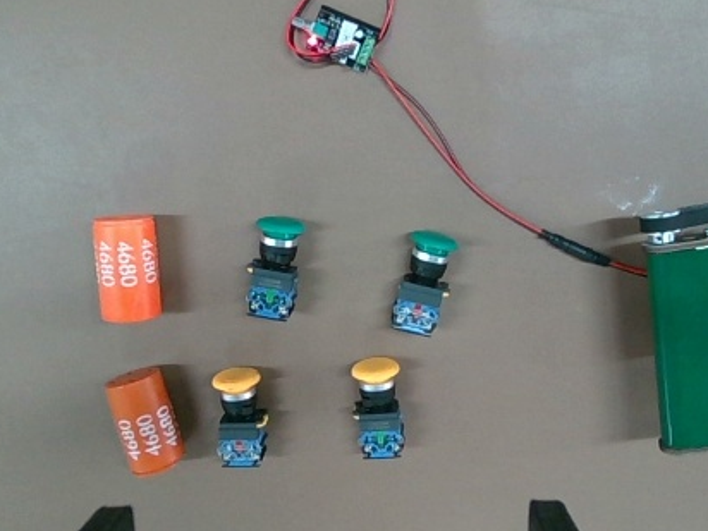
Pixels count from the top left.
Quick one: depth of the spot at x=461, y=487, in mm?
The spot at x=461, y=487 sits about 573 mm away.
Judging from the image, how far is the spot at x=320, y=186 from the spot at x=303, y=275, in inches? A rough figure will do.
My estimate is 3 in.
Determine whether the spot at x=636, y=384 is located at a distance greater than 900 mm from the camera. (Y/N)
N.
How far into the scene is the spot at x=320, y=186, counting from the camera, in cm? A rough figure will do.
54 cm or so.
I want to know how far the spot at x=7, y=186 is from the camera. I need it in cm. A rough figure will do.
It's about 56 cm away.
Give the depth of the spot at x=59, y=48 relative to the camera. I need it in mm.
I'd say 533 mm.
